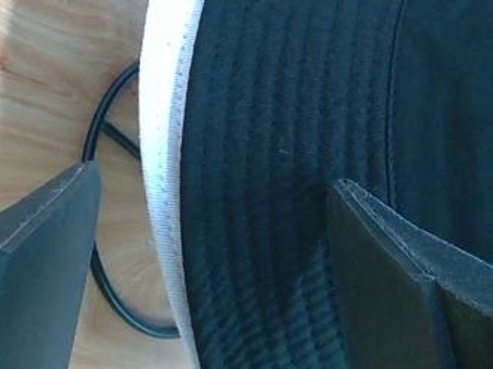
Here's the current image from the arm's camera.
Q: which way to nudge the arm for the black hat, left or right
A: right
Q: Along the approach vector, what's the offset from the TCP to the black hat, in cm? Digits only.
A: 2.6
